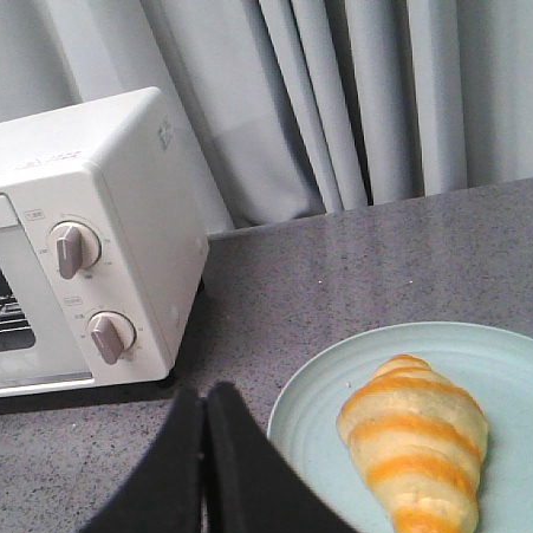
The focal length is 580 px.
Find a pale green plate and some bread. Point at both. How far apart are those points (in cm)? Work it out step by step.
Pale green plate: pixel (526, 384), depth ≈ 37.5 cm
Bread: pixel (413, 430), depth ≈ 31.8 cm
Offset in the image plane ≈ 9.4 cm
Depth offset = 37.5 - 31.8 = 5.7 cm
Total distance = √(offset in the image plane² + depth offset²) = √(9.4² + 5.7²) = 11.0 cm
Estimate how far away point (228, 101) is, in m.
0.668
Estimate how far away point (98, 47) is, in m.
0.632
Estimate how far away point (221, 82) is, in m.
0.657
